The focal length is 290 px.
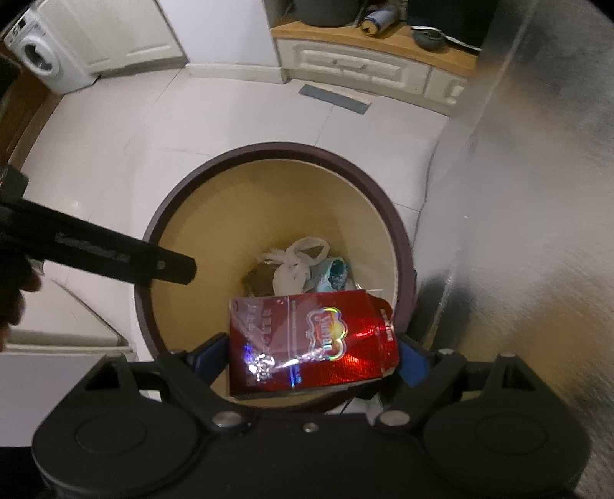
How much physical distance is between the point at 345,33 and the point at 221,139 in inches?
20.18

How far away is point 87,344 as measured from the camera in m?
0.561

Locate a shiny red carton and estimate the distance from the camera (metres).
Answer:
(311, 342), 0.119 metres

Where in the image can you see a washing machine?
(38, 61)

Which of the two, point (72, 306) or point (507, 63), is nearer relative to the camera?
point (507, 63)

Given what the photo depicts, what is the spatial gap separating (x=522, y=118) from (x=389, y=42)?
609 mm

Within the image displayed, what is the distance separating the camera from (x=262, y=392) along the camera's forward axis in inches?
4.28

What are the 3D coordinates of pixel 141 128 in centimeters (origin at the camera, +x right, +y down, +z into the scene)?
(-69.2, -56.0, 90.4)

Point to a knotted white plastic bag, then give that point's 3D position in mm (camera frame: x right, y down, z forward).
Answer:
(292, 269), at (-32, 3, 427)

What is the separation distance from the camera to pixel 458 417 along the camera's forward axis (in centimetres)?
5.2

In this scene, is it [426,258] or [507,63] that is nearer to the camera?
[507,63]

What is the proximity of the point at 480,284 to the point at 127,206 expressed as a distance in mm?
1024

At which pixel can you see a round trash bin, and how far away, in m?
[269, 148], 0.241 m

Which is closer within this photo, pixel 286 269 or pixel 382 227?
pixel 382 227

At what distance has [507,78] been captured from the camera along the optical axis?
0.247 meters

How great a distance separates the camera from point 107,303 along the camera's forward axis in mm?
752

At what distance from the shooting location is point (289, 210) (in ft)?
1.126

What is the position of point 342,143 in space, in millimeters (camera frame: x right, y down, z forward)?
(84, -364, 792)

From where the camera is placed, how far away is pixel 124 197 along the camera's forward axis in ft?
2.753

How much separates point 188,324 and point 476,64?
701 millimetres

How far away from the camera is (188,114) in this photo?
88.2cm
